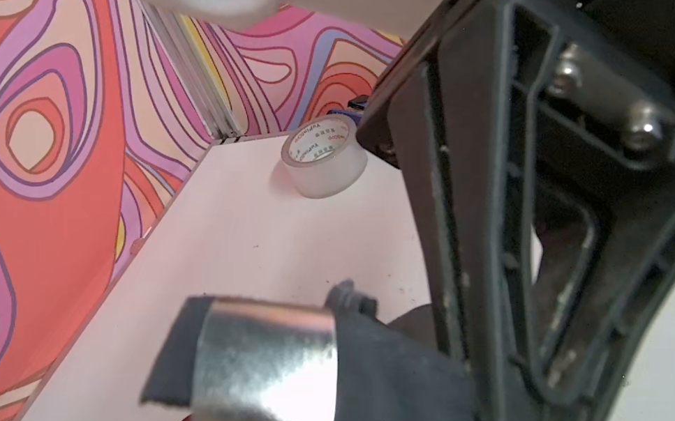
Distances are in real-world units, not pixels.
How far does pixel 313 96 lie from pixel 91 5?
0.339m

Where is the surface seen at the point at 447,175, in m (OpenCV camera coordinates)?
(0.024, -0.008, 0.103)

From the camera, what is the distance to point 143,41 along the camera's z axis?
26.45 inches

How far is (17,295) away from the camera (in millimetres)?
516

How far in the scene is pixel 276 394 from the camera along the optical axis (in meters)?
0.070

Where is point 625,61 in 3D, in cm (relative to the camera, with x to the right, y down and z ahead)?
(6.1, -3.0, 9.9)

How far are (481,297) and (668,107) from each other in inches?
2.27

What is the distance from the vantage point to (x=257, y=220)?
1.878ft

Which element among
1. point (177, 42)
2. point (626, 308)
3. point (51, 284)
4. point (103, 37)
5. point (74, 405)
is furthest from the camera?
point (177, 42)

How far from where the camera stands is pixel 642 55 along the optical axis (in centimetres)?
10.3

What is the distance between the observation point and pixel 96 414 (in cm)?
45.4

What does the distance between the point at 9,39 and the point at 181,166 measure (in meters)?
0.295

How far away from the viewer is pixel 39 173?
0.536 meters

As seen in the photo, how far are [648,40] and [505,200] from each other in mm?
50

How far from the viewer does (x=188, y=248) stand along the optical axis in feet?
1.911

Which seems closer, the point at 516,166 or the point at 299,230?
the point at 516,166

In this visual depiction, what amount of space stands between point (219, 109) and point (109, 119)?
8.06 inches

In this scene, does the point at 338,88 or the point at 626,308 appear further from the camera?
the point at 338,88

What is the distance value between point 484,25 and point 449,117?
1.9cm

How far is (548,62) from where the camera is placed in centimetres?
9.3

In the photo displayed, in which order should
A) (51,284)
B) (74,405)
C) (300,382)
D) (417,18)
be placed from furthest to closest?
(51,284), (74,405), (417,18), (300,382)

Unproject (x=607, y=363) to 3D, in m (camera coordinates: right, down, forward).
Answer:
(0.048, 0.025, 0.091)

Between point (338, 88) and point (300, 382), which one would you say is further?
point (338, 88)
